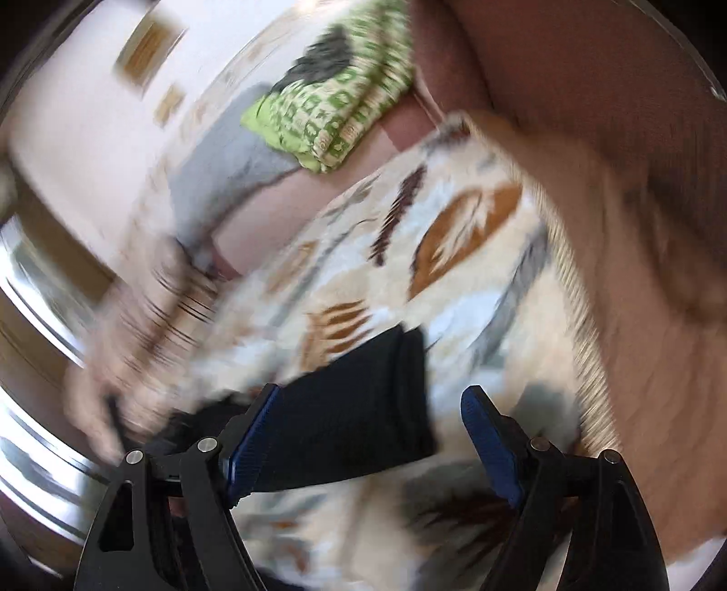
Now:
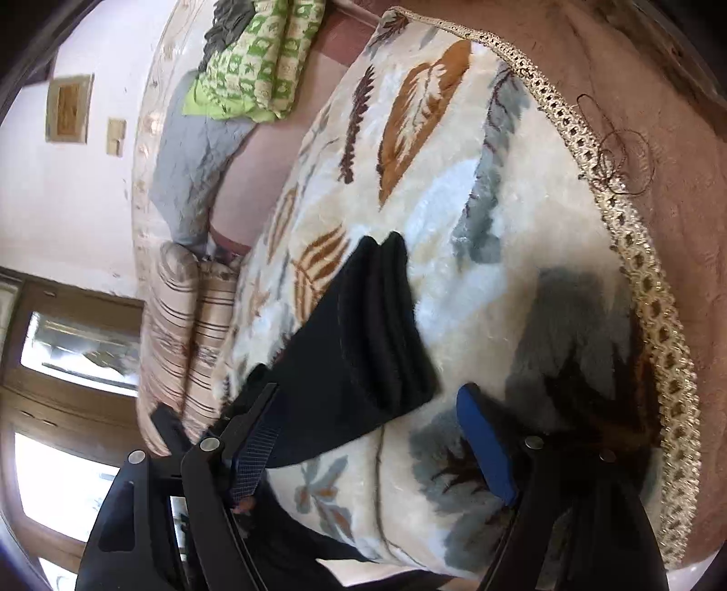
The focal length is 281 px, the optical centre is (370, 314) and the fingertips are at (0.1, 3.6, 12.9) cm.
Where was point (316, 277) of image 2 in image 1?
[329, 337]
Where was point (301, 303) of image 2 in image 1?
[305, 354]
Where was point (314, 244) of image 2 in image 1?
[335, 308]
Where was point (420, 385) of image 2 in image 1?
[429, 439]
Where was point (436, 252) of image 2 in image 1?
[455, 352]
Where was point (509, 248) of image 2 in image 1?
[509, 364]
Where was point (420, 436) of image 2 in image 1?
[412, 482]
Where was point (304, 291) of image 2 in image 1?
[312, 344]
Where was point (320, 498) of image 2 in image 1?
[275, 529]
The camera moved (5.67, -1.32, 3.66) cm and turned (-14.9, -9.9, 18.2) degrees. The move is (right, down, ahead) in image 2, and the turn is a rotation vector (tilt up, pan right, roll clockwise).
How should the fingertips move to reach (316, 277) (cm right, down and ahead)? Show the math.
In image 1: (329, 337)
Lens distortion: small
Without the rotation = (329, 337) rotated by (14.9, 9.9, -18.2) degrees = (375, 269)
Disparity in x = 375 - 316 = 59 px
Pixels from centre = 375 - 370 = 5 px
Depth = (focal length * move right - pixels from centre * move ahead) / disparity = (281 * 5.67 - 5 * 3.66) / 59 = (1593.27 - 18.3) / 59 = 1574.97 / 59 = 26.7 cm
Right of the camera = (x - centre x) * depth / focal length = (316 - 370) * 26.7 / 281 = -5.1 cm
Down from the camera = (y - centre y) * depth / focal length = (277 - 314) * 26.7 / 281 = -3.5 cm
Offset = (right, down, depth) - fingertips = (-5.1, -3.5, 26.7) - (0.1, 3.6, 12.9) = (-5.2, -7.1, 13.8) cm
Between the fingers? no
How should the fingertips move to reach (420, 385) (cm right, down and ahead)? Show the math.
In image 1: (429, 439)
Lens distortion: too large to triangulate
Depth by eye ≈ 13.2 cm
Right of the camera ≈ 2.5 cm
Down from the camera ≈ 3.5 cm
Offset = (right, down, depth) - fingertips = (2.5, 3.5, 13.2) - (0.1, 3.6, 12.9) = (2.4, -0.1, 0.3) cm
Between the fingers? maybe
